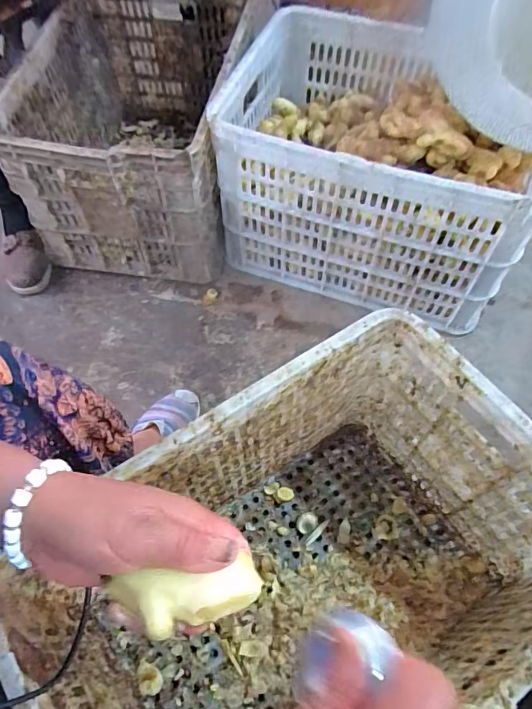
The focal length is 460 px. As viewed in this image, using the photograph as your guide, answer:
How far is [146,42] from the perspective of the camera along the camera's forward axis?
1084 millimetres

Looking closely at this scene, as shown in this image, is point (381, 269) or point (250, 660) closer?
point (250, 660)

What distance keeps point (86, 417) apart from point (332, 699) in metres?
0.368

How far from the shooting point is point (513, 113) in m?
0.705

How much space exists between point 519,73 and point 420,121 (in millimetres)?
172

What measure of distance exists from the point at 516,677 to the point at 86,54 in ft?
4.026

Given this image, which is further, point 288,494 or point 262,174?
point 262,174

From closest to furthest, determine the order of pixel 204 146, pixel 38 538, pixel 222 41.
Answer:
pixel 38 538
pixel 204 146
pixel 222 41

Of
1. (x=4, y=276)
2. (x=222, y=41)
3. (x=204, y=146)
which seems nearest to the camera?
(x=204, y=146)

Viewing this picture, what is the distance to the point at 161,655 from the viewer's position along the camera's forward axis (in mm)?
557

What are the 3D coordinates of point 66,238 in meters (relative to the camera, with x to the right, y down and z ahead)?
(-0.370, -0.204, 0.897)

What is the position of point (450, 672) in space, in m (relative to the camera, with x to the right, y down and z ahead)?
(0.184, 0.316, 0.407)

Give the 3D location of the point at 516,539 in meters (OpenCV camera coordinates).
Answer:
(0.310, 0.232, 0.536)

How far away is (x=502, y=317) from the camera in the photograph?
88.6 cm

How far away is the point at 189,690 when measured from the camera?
1.744ft

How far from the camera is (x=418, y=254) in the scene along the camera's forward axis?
0.784m

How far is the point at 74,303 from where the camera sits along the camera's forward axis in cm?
90.9

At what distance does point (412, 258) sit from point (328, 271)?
158 millimetres

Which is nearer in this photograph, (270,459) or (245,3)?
(270,459)

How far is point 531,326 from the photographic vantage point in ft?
2.925

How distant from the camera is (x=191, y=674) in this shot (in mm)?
543

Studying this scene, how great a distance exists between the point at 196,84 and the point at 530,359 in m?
0.918

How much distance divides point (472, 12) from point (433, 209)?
0.323 metres
